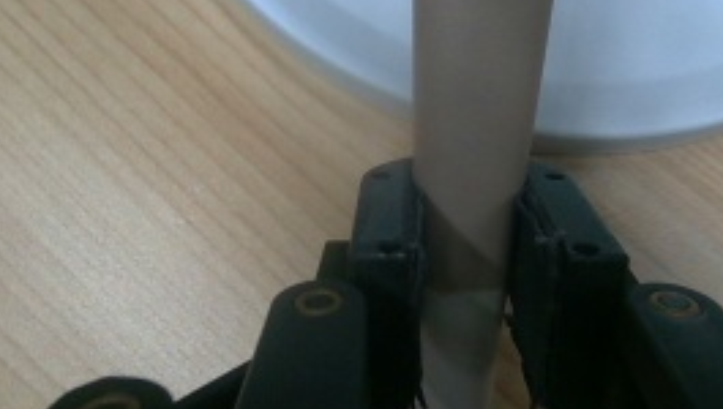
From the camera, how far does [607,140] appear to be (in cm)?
12.5

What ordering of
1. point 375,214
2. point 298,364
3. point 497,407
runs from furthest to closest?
point 497,407 > point 375,214 > point 298,364

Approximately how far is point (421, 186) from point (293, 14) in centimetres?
6.3

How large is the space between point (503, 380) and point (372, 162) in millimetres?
55

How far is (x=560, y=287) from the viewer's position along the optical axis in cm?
7.4

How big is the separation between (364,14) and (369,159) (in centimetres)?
3.2

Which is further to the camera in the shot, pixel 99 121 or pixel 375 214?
pixel 99 121

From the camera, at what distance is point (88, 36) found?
145 millimetres

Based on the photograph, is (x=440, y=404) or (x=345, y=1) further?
(x=345, y=1)

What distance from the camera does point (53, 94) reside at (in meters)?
0.14

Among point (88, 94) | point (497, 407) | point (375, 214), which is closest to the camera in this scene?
point (375, 214)

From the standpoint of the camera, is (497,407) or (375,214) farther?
(497,407)

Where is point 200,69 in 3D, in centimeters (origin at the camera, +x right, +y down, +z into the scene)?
(-3.8, -3.2, 14.2)

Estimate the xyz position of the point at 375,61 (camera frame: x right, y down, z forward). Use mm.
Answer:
(3, -31, 129)

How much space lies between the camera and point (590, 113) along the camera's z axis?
12.6 cm

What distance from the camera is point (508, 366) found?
0.12 meters

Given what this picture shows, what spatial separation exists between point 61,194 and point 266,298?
53mm

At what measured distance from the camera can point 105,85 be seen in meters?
0.14

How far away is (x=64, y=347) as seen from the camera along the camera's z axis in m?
0.13

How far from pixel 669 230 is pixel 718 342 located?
0.07 metres

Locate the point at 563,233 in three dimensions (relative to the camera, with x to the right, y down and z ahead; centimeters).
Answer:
(2.7, 0.4, 7.8)

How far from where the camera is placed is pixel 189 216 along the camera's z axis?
13.6 centimetres
